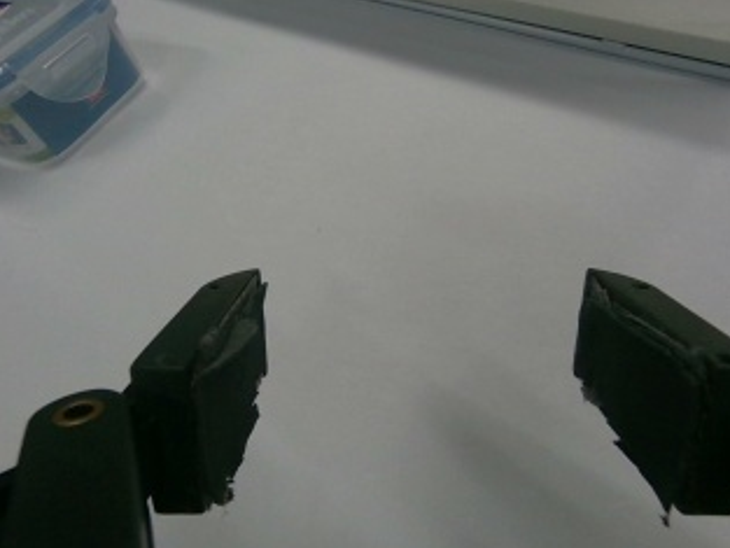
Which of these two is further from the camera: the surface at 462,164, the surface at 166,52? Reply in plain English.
The surface at 166,52 is farther.

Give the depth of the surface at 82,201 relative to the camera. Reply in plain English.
The depth is 23.3 cm.

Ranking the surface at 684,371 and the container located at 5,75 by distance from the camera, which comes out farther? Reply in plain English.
It's the container located at 5,75.

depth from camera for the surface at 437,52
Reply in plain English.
25.3 cm or so.

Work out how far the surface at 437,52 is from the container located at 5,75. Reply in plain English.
About 19.2 cm.

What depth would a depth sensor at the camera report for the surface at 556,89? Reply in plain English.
It's about 22.1 cm away.

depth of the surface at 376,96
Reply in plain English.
Around 24.1 cm.

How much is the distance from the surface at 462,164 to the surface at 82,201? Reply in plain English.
It's about 17.0 cm.

